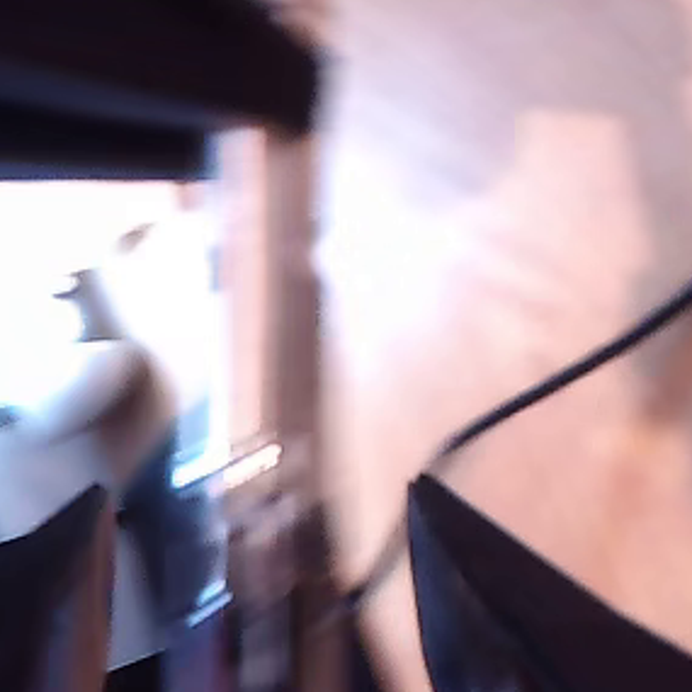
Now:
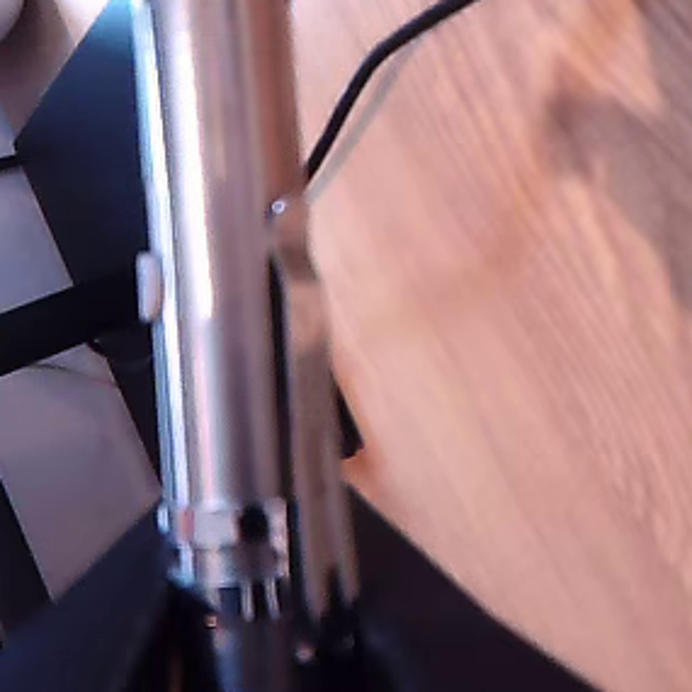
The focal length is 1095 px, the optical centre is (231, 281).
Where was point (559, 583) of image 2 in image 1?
out of view
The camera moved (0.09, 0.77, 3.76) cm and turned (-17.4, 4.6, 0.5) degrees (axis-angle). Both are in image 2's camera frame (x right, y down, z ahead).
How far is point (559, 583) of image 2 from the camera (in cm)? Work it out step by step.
Match in image 1: out of view, so can't triangulate
Depth ≈ 30.8 cm
